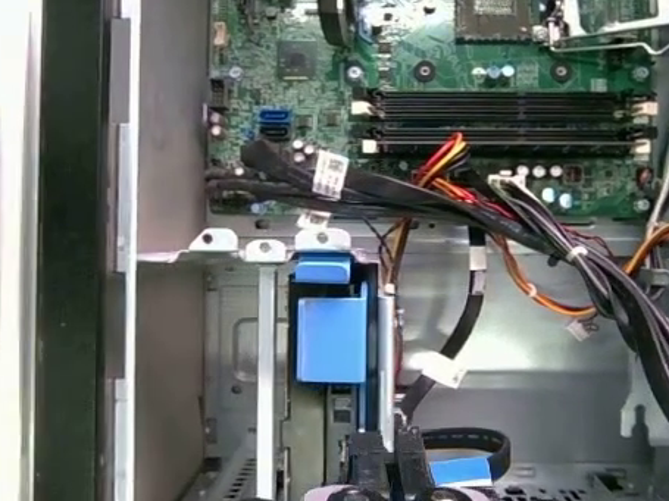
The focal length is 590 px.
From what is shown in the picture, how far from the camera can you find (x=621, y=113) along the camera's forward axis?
302mm

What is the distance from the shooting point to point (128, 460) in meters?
0.177

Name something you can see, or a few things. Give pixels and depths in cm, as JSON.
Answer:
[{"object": "green motherboard", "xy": [474, 31], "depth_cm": 31.2}]

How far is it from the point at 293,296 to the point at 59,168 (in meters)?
0.078

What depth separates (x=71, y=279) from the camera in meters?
0.170

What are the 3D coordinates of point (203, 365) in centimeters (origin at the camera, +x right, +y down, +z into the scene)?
(-7.4, 6.5, 33.6)

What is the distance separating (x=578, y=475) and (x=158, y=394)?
0.773ft

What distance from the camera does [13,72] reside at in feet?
1.147

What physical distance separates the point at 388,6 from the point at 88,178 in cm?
21.2

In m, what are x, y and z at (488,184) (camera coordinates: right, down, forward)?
(0.072, -0.031, 0.268)

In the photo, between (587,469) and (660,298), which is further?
(587,469)

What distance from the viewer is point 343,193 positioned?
9.92 inches

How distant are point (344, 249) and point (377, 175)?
0.074m

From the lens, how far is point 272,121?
31.4 cm

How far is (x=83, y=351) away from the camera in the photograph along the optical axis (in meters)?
0.170

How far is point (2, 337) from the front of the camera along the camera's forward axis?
354mm

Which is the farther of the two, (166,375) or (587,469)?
(587,469)

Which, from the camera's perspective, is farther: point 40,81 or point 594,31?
point 594,31
